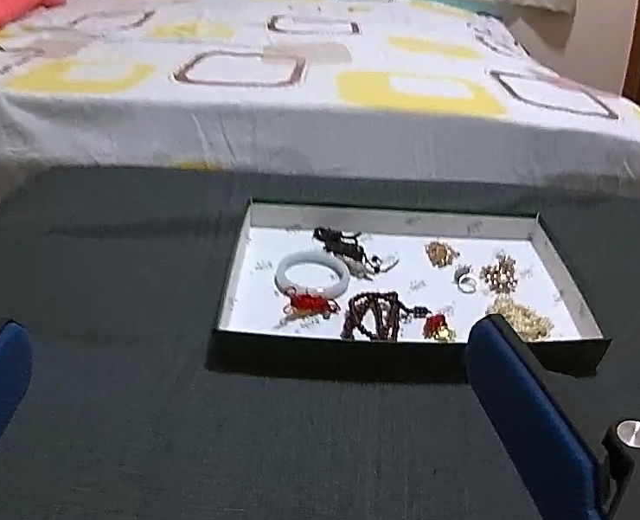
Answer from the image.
When you look at this photo, can you tell me which of the two, point (151, 131) or point (211, 287), is positioned farther away from the camera that took it?
A) point (211, 287) B) point (151, 131)
Answer: B)
In this picture, how far from the camera is point (227, 510)?
A) 15.3 cm B) 30.4 cm C) 10.9 cm D) 21.6 cm
Answer: B)
Point (385, 487) further away than point (99, 4)?
A) No B) Yes
Answer: A)
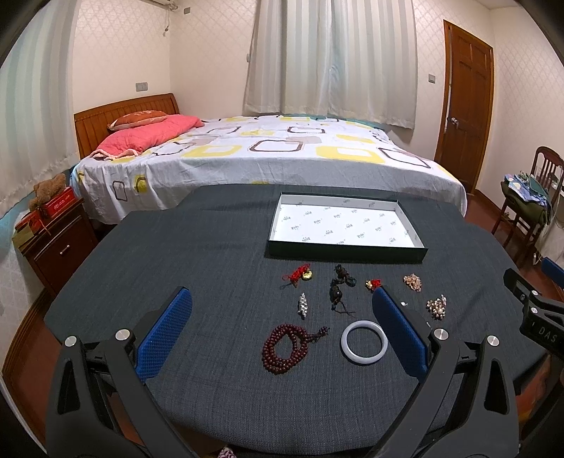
When you look at this photo, can you tell me which of the two, point (399, 183) or point (300, 373), is positioned farther away from the camera that took it?
A) point (399, 183) B) point (300, 373)
Answer: A)
In this picture, how far from the camera is point (342, 60)?
A) 146.0 cm B) 227.0 cm
Answer: A)
Point (361, 118) further away than point (192, 126)?
A) Yes B) No
Answer: A)
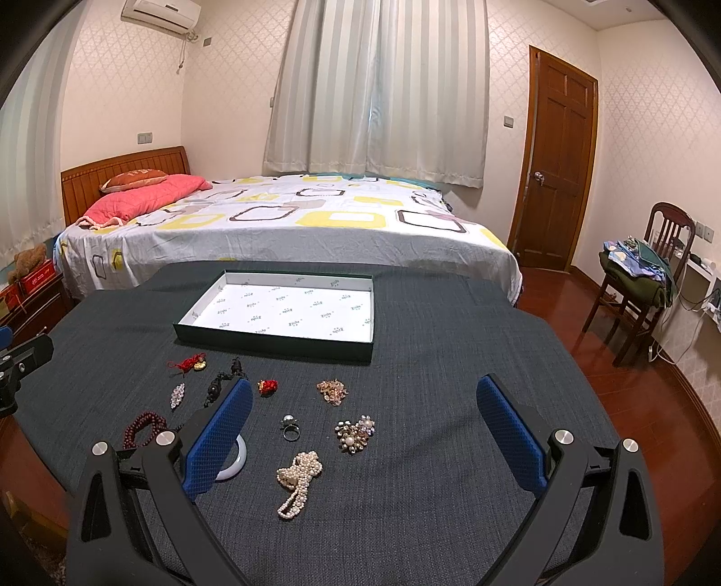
When you look at this photo, can you tell me which of the two, point (467, 518) or point (501, 212), is positioned farther away from the camera that took it?
A) point (467, 518) B) point (501, 212)
Answer: B)
In this picture, how far from the camera is point (376, 256)?
A) 39.9 cm B) 71.3 cm C) 22.3 cm
Answer: B)
Point (256, 242) further away than point (450, 149)?
A) Yes B) No
Answer: B)
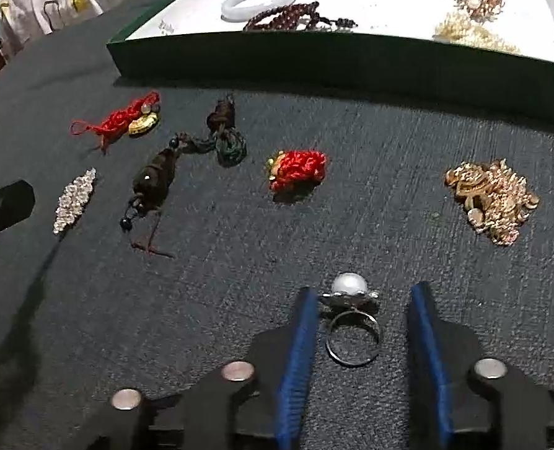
When you look at this photo, can you tell me which of the two, point (213, 127) or point (483, 75), is positioned farther away from the camera that took it?
A) point (213, 127) B) point (483, 75)
Answer: A)
In this picture, how far from the camera is point (295, 115)?
A) 19.6 cm B) 40.5 cm
Answer: A)
Point (284, 80) further away than point (379, 170)?
A) No B) Yes
Answer: B)
